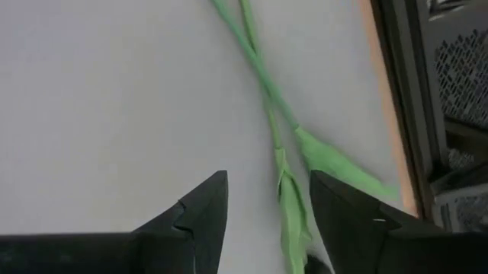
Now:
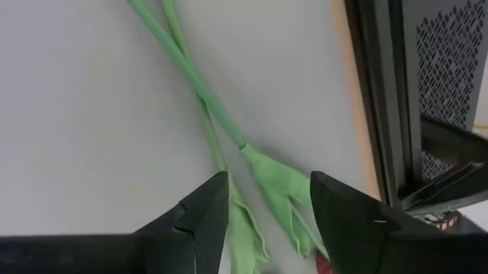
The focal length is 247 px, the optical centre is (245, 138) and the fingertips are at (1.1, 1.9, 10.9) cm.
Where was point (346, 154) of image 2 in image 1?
[378, 140]
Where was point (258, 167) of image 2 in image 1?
[305, 146]
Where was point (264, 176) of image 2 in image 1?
[309, 155]
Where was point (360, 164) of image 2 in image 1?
[390, 150]
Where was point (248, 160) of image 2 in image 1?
[298, 140]
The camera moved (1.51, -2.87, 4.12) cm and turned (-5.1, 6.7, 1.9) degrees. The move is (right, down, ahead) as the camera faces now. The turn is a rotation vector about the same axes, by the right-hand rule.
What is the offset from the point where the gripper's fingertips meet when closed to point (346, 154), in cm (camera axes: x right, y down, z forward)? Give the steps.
Same point in image 1: (378, 140)
Lens distortion: small
Corrected for the turn = (378, 140) rotated by (5.1, -6.7, -1.9) degrees = (343, 115)
Parallax in y = 115 - 154 = -39 px
Pixels from centre = 115 - 138 = -23 px
Depth = (focal length * move down - pixels from centre * move ahead) / parallax = (247 * (-2.87) - (-23) * 4.12) / (-39) = (-708.89 - (-94.76)) / (-39) = -614.13 / (-39) = 15.7 cm
Right of the camera = (x - centre x) * depth / focal length = (346 - 245) * 15.7 / 247 = 6.4 cm
Down from the camera = (y - centre y) * depth / focal length = (154 - 138) * 15.7 / 247 = 1.0 cm
From the fingertips = (right, down, depth) - fingertips = (6.4, 1.0, 15.7) - (1.1, 1.9, 10.9) = (5.3, -0.9, 4.8) cm
Would the fingertips close on that exact spot? no
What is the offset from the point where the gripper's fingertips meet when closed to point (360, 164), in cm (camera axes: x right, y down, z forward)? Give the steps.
Same point in image 1: (390, 150)
Lens distortion: small
Corrected for the turn = (390, 150) rotated by (5.1, -6.7, -1.9) degrees = (353, 124)
Parallax in y = 124 - 164 = -40 px
Pixels from centre = 124 - 138 = -14 px
Depth = (focal length * move down - pixels from centre * move ahead) / parallax = (247 * (-2.87) - (-14) * 4.12) / (-40) = (-708.89 - (-57.68)) / (-40) = -651.21 / (-40) = 16.3 cm
Right of the camera = (x - centre x) * depth / focal length = (360 - 245) * 16.3 / 247 = 7.6 cm
Down from the camera = (y - centre y) * depth / focal length = (164 - 138) * 16.3 / 247 = 1.7 cm
From the fingertips = (right, down, depth) - fingertips = (7.6, 1.7, 16.3) - (1.1, 1.9, 10.9) = (6.5, -0.2, 5.4) cm
Would the fingertips close on that exact spot? no
